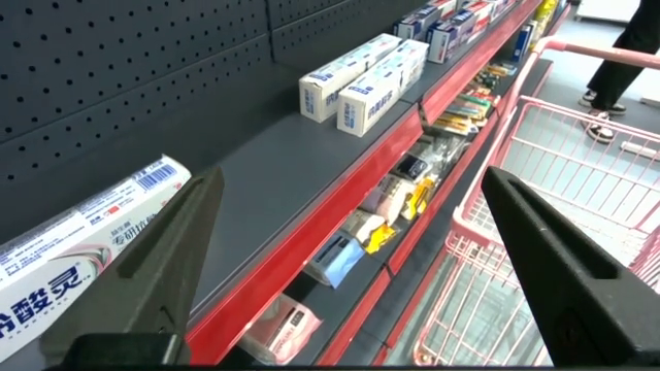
Seen from the camera, the surface at (257, 334) lies at a depth of 64.0 centimetres.
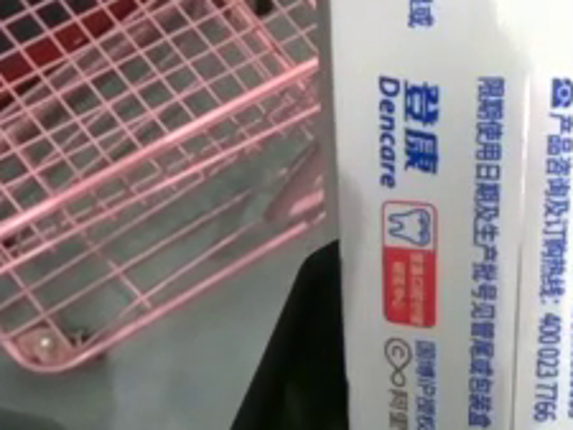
Seen from the camera, the surface at (131, 408) lies at a depth of 116.4 centimetres.
